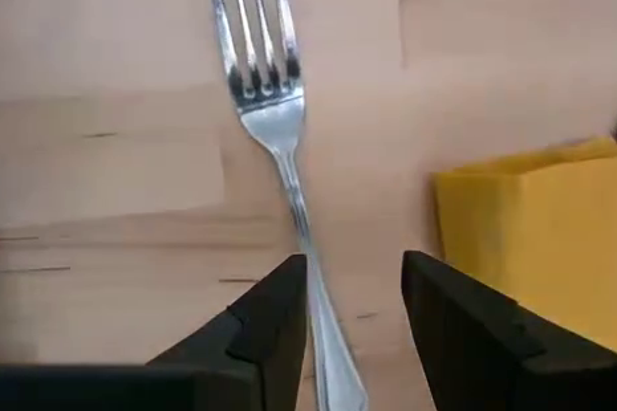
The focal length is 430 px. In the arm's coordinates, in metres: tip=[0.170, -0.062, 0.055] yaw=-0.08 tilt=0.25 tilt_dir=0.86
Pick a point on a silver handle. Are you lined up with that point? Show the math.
Silver handle: pixel (342, 397)
Going straight down, the gripper lands at: (315, 214)
Gap right in the picture ≈ 0.012 m
Gap up in the picture ≈ -0.084 m
Picture right, in the arm's axes = (cos(yaw), sin(yaw)) = (cos(-0.08), sin(-0.08)) = (0.997, -0.080)
Picture up, in the arm's axes = (-sin(yaw), cos(yaw)) = (0.080, 0.997)
Move = gap right * picture right + gap up * picture up = 0.012 * (0.997, -0.080) + (-0.084) * (0.080, 0.997) = (0.005, -0.085) m
Goal = tip + move = (0.170, -0.062) + (0.005, -0.085) = (0.175, -0.147) m
Distance to move = sqrt(0.005^2 + (-0.085)^2) = 0.085 m
Lined up (within 0.02 m)? 0.085 >= 0.02, so no
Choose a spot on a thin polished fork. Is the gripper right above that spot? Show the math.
Thin polished fork: pixel (266, 86)
Going straight down, the gripper lands at: (315, 214)
Gap right in the picture ≈ -0.020 m
Gap up in the picture ≈ 0.053 m
Picture right, in the arm's axes = (cos(yaw), sin(yaw)) = (cos(-0.08), sin(-0.08)) = (0.997, -0.080)
Picture up, in the arm's axes = (-sin(yaw), cos(yaw)) = (0.080, 0.997)
Move = gap right * picture right + gap up * picture up = -0.020 * (0.997, -0.080) + 0.053 * (0.080, 0.997) = (-0.016, 0.054) m
Goal = tip + move = (0.170, -0.062) + (-0.016, 0.054) = (0.154, -0.008) m
Distance to move = sqrt((-0.016)^2 + 0.054^2) = 0.056 m
Lined up (within 0.02 m)? 0.056 >= 0.02, so no
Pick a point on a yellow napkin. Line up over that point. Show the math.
Yellow napkin: pixel (581, 224)
Going straight down, the gripper lands at: (315, 214)
Gap right in the picture ≈ 0.100 m
Gap up in the picture ≈ -0.001 m
Picture right, in the arm's axes = (cos(yaw), sin(yaw)) = (cos(-0.08), sin(-0.08)) = (0.997, -0.080)
Picture up, in the arm's axes = (-sin(yaw), cos(yaw)) = (0.080, 0.997)
Move = gap right * picture right + gap up * picture up = 0.100 * (0.997, -0.080) + (-0.001) * (0.080, 0.997) = (0.100, -0.009) m
Goal = tip + move = (0.170, -0.062) + (0.100, -0.009) = (0.270, -0.071) m
Distance to move = sqrt(0.100^2 + (-0.009)^2) = 0.100 m
Lined up to begin with (within 0.02 m)? 0.100 >= 0.02, so no
